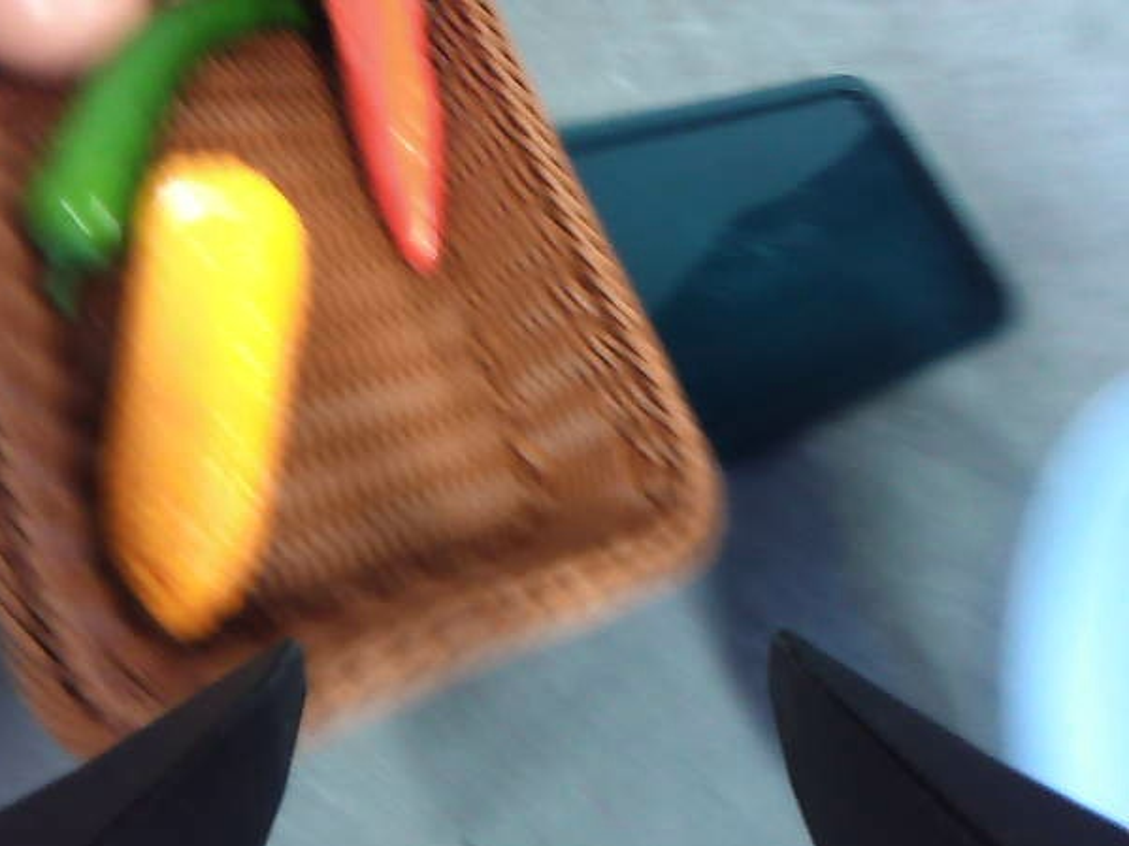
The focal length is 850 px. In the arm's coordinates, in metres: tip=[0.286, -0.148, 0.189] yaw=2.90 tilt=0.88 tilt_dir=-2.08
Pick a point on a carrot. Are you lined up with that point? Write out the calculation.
Carrot: pixel (391, 115)
Going straight down, the gripper lands at: (374, 790)
Error right in the picture ≈ -0.022 m
Error up in the picture ≈ 0.219 m
Picture right, in the arm's axes = (cos(yaw), sin(yaw)) = (cos(2.90), sin(2.90)) = (-0.971, 0.239)
Picture up, in the arm's axes = (-sin(yaw), cos(yaw)) = (-0.239, -0.971)
Move = error right * picture right + error up * picture up = -0.022 * (-0.971, 0.239) + 0.219 * (-0.239, -0.971) = (-0.031, -0.218) m
Goal = tip + move = (0.286, -0.148) + (-0.031, -0.218) = (0.255, -0.366) m
Length of the move = sqrt((-0.031)^2 + (-0.218)^2) = 0.220 m
Lined up (within 0.02 m)? 0.220 >= 0.02, so no
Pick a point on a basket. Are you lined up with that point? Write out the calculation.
Basket: pixel (562, 471)
Going straight down, the gripper lands at: (374, 790)
Error right in the picture ≈ 0.052 m
Error up in the picture ≈ 0.103 m
Picture right, in the arm's axes = (cos(yaw), sin(yaw)) = (cos(2.90), sin(2.90)) = (-0.971, 0.239)
Picture up, in the arm's axes = (-sin(yaw), cos(yaw)) = (-0.239, -0.971)
Move = error right * picture right + error up * picture up = 0.052 * (-0.971, 0.239) + 0.103 * (-0.239, -0.971) = (-0.075, -0.088) m
Goal = tip + move = (0.286, -0.148) + (-0.075, -0.088) = (0.211, -0.236) m
Length of the move = sqrt((-0.075)^2 + (-0.088)^2) = 0.116 m
Lined up (within 0.02 m)? 0.116 >= 0.02, so no
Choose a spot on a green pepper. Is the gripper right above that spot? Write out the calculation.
Green pepper: pixel (112, 142)
Going straight down, the gripper lands at: (374, 790)
Error right in the picture ≈ -0.106 m
Error up in the picture ≈ 0.181 m
Picture right, in the arm's axes = (cos(yaw), sin(yaw)) = (cos(2.90), sin(2.90)) = (-0.971, 0.239)
Picture up, in the arm's axes = (-sin(yaw), cos(yaw)) = (-0.239, -0.971)
Move = error right * picture right + error up * picture up = -0.106 * (-0.971, 0.239) + 0.181 * (-0.239, -0.971) = (0.060, -0.201) m
Goal = tip + move = (0.286, -0.148) + (0.060, -0.201) = (0.346, -0.349) m
Length of the move = sqrt(0.060^2 + (-0.201)^2) = 0.210 m
Lined up (within 0.02 m)? 0.210 >= 0.02, so no
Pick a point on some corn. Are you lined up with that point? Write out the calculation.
Corn: pixel (206, 377)
Going straight down, the gripper lands at: (374, 790)
Error right in the picture ≈ -0.064 m
Error up in the picture ≈ 0.097 m
Picture right, in the arm's axes = (cos(yaw), sin(yaw)) = (cos(2.90), sin(2.90)) = (-0.971, 0.239)
Picture up, in the arm's axes = (-sin(yaw), cos(yaw)) = (-0.239, -0.971)
Move = error right * picture right + error up * picture up = -0.064 * (-0.971, 0.239) + 0.097 * (-0.239, -0.971) = (0.039, -0.109) m
Goal = tip + move = (0.286, -0.148) + (0.039, -0.109) = (0.325, -0.257) m
Length of the move = sqrt(0.039^2 + (-0.109)^2) = 0.116 m
Lined up (within 0.02 m)? 0.116 >= 0.02, so no
